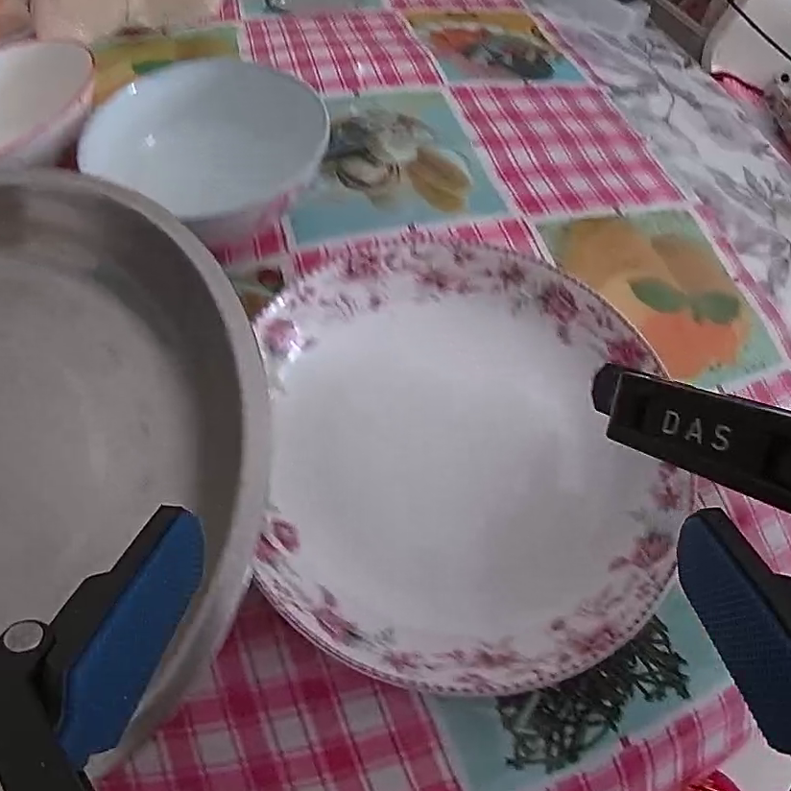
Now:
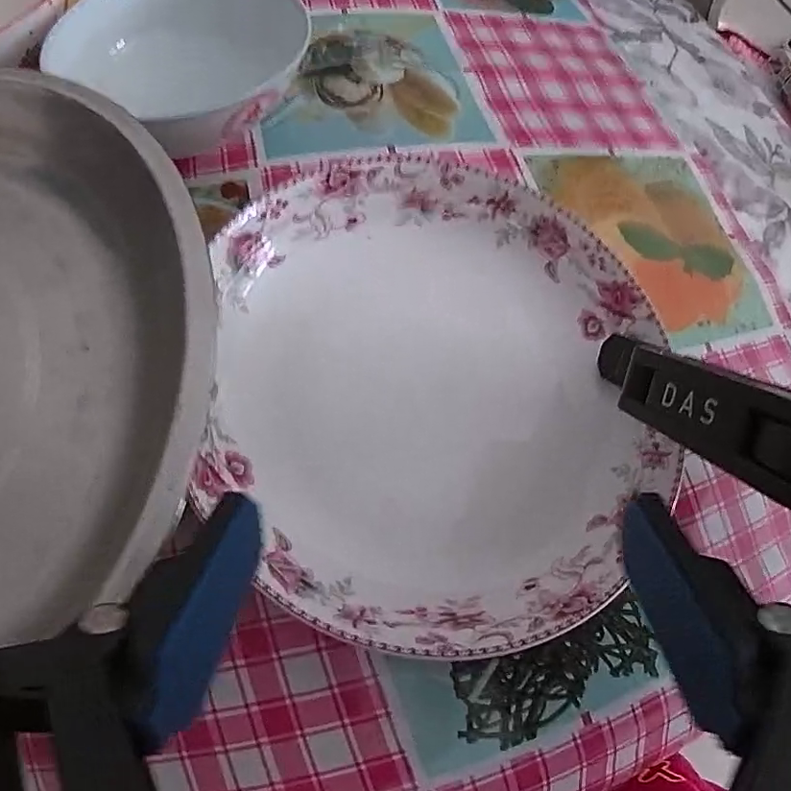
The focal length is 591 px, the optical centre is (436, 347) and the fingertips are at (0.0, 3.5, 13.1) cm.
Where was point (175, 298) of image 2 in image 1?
[228, 380]
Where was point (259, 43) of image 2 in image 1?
[280, 135]
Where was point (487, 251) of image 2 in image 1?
[502, 319]
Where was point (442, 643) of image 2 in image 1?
[478, 681]
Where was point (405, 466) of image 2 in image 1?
[444, 524]
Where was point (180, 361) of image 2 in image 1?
[240, 439]
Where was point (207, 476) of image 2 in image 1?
[260, 544]
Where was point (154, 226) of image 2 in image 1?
[200, 315]
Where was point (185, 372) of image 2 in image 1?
[246, 449]
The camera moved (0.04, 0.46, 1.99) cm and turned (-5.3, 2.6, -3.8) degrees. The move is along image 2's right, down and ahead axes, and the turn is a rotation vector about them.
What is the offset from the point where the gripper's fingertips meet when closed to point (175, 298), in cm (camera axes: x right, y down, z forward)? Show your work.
Same point in image 1: (228, 380)
Lens distortion: too large to triangulate
Depth by eye ≈ 15.2 cm
Right of the camera ≈ -7.2 cm
Down from the camera ≈ -1.4 cm
From the fingertips = (right, down, depth) − fingertips = (-7.2, -1.4, 15.2) − (0.0, 3.5, 13.1) = (-7.2, -4.9, 2.1) cm
Between the fingers? no
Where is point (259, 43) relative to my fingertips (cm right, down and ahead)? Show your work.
Same point in image 1: (280, 135)
Lens distortion: too large to triangulate
Depth by eye ≈ 22.5 cm
Right of the camera ≈ -7.7 cm
Down from the camera ≈ -13.3 cm
From the fingertips = (right, down, depth) − fingertips = (-7.7, -13.3, 22.5) − (0.0, 3.5, 13.1) = (-7.7, -16.8, 9.4) cm
Between the fingers? no
